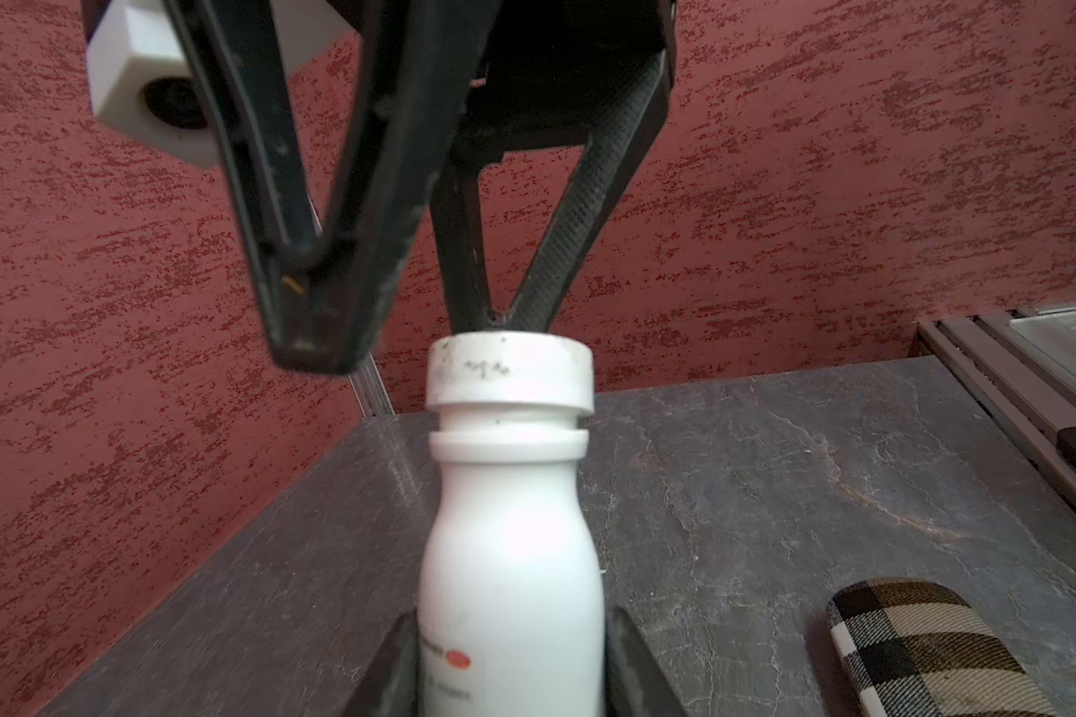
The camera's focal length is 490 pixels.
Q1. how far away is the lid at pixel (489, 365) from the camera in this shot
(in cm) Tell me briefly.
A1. The lid at pixel (489, 365) is at a depth of 8.1 centimeters.

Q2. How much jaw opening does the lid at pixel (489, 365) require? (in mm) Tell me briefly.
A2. A grasp on the lid at pixel (489, 365) requires a jaw opening of about 11 millimeters.

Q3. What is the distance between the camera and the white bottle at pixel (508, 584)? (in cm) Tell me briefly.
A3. The depth of the white bottle at pixel (508, 584) is 7.6 centimeters.

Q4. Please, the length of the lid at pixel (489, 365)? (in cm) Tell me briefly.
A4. Lengthwise, the lid at pixel (489, 365) comes in at around 2.9 centimeters.

